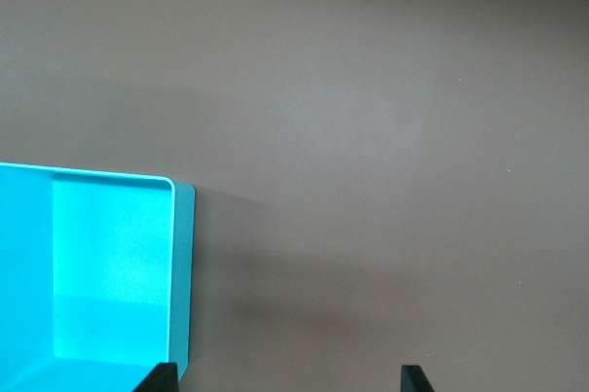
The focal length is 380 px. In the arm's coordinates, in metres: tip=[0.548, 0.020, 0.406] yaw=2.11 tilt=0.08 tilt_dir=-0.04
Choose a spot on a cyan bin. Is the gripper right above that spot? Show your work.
Cyan bin: at (180, 285)
Spot straight below the gripper: (319, 228)
Error right in the picture ≈ -0.198 m
Error up in the picture ≈ -0.070 m
Picture right, in the arm's axes = (cos(yaw), sin(yaw)) = (cos(2.11), sin(2.11)) = (-0.513, 0.858)
Picture up, in the arm's axes = (-sin(yaw), cos(yaw)) = (-0.858, -0.513)
Move = error right * picture right + error up * picture up = -0.198 * (-0.513, 0.858) + (-0.070) * (-0.858, -0.513) = (0.162, -0.134) m
Target = tip + move = (0.548, 0.020) + (0.162, -0.134) = (0.710, -0.114) m
Distance to move = sqrt(0.162^2 + (-0.134)^2) = 0.210 m
Lined up (within 0.02 m)? 0.210 >= 0.02, so no
